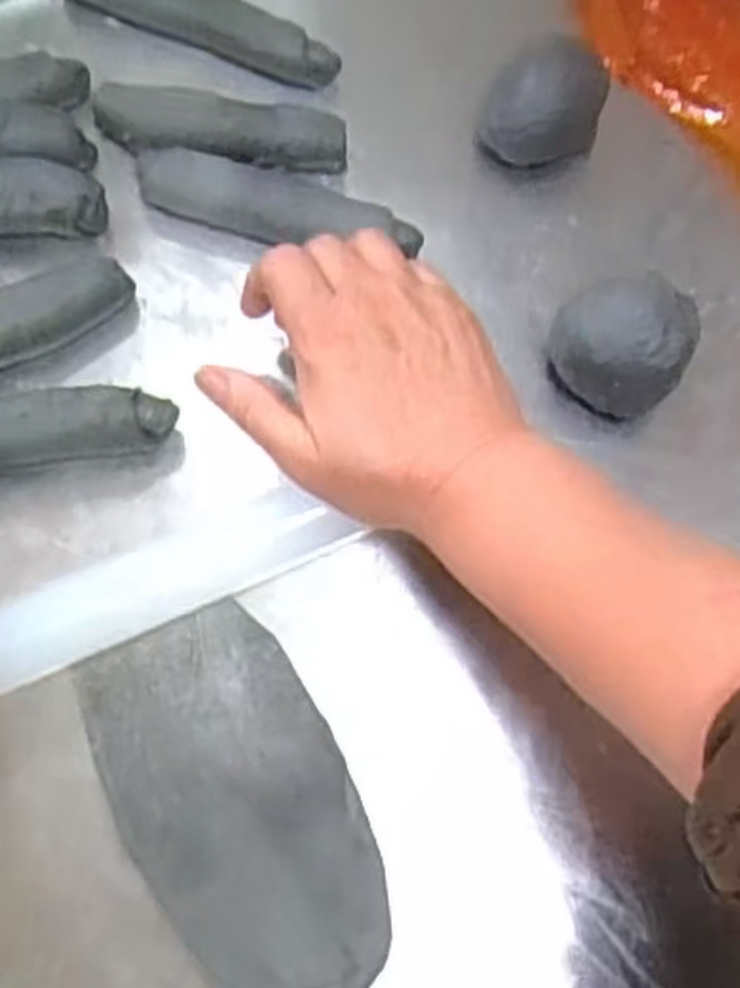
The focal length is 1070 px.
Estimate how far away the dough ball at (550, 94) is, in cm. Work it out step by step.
Opposite edges: (545, 35), (545, 169)
Real span ~ 6.4 cm
Span in the image = 169 - 35 = 134 px
Distance = focal length * real span / span in the image = 1070 * 6.4 / 134 = 51.1 cm
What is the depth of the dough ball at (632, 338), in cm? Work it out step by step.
Opposite edges: (545, 343), (697, 343)
Real span ~ 6.5 cm
Span in the image = 697 - 545 = 152 px
Distance = focal length * real span / span in the image = 1070 * 6.5 / 152 = 45.8 cm
